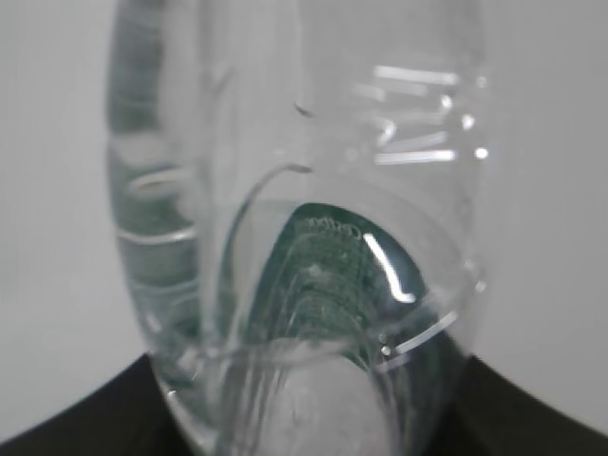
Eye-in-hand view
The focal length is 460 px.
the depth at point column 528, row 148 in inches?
~13.3 inches
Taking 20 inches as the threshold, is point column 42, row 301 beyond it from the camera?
no
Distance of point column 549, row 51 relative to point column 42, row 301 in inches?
~15.4 inches
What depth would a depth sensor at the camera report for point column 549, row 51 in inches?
~13.6 inches
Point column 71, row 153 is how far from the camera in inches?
~12.2 inches
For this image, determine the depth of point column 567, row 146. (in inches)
~13.3 inches
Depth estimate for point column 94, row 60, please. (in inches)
~12.7 inches
